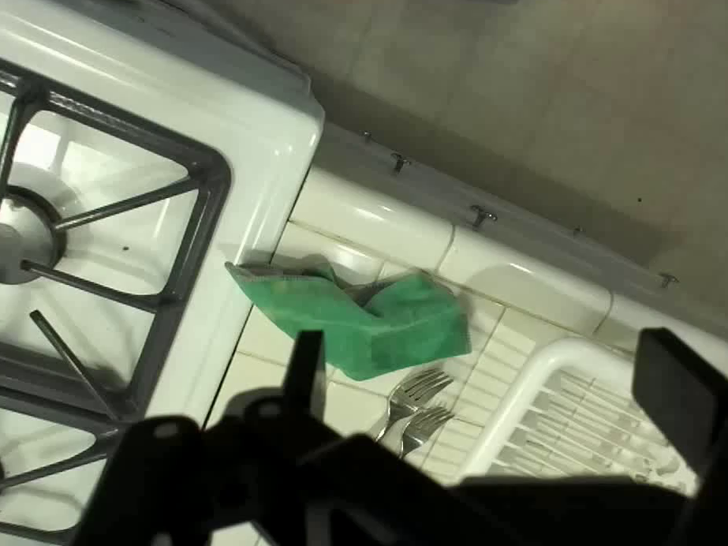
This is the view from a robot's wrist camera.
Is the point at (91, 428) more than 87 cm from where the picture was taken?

Nope.

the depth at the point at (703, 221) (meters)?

The point at (703, 221) sits about 1.547 m away.

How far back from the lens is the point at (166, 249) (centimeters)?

It's roughly 43.9 cm from the lens.

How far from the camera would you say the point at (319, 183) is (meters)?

Depth: 0.421 m.

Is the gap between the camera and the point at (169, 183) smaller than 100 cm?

Yep.

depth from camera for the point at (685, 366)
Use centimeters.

13.4 cm from the camera.

